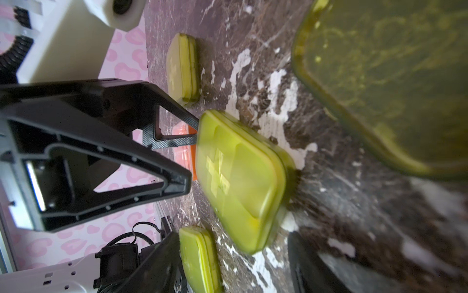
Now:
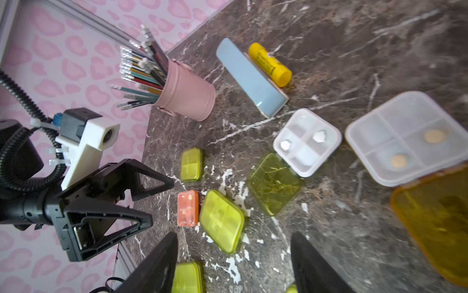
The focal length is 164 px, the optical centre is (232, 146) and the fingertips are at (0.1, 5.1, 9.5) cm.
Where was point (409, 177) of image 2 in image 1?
out of view
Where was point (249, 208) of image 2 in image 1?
[302, 145]
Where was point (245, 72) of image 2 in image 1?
out of view
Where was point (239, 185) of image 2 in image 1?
[270, 86]
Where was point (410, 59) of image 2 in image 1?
out of view
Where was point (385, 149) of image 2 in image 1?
out of view
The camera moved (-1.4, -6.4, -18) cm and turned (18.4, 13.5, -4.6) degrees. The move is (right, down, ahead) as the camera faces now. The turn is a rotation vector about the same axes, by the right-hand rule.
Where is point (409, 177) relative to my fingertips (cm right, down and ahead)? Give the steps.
Match in image 1: out of view, so can't triangulate
Estimated depth ≈ 14.5 cm
Right of the camera ≈ 15.7 cm
Down from the camera ≈ 2.5 cm
From the fingertips = (right, down, depth) - fingertips = (15.7, 2.5, 14.5) - (0.1, 5.1, 9.5) = (15.6, -2.6, 5.0) cm
Would closing now pinch that exact spot? no
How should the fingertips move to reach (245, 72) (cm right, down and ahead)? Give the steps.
Match in image 1: out of view, so can't triangulate
Estimated depth ≈ 24.6 cm
Right of the camera ≈ 2.0 cm
Down from the camera ≈ -10.5 cm
From the fingertips = (right, down, depth) - fingertips = (2.0, -10.5, 24.6) - (0.1, 5.1, 9.5) = (1.9, -15.6, 15.1) cm
Would closing now pinch that exact spot? no
